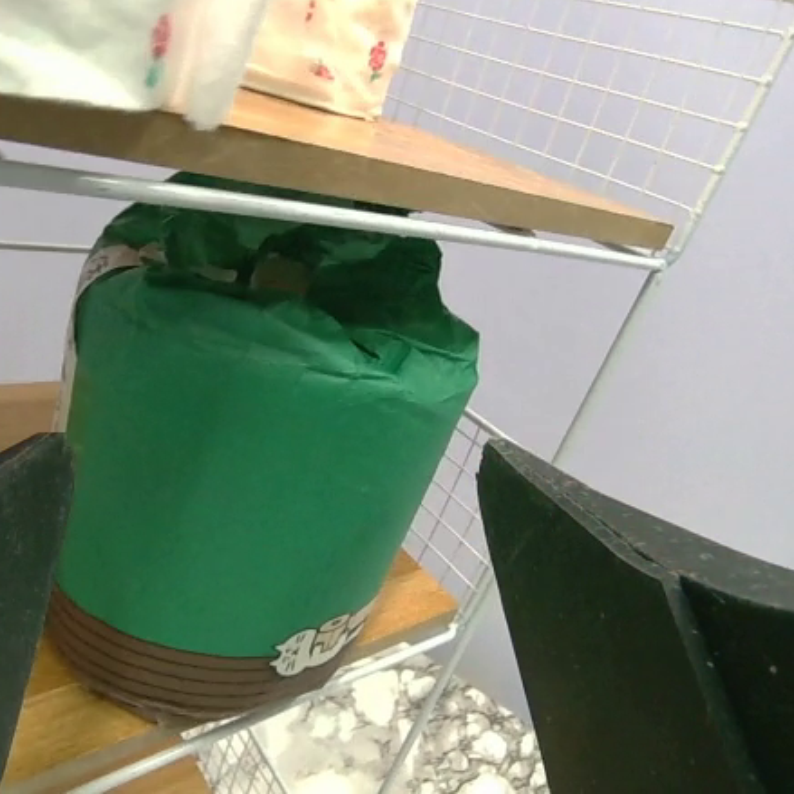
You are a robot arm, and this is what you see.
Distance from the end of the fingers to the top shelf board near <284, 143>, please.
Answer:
6.5 centimeters
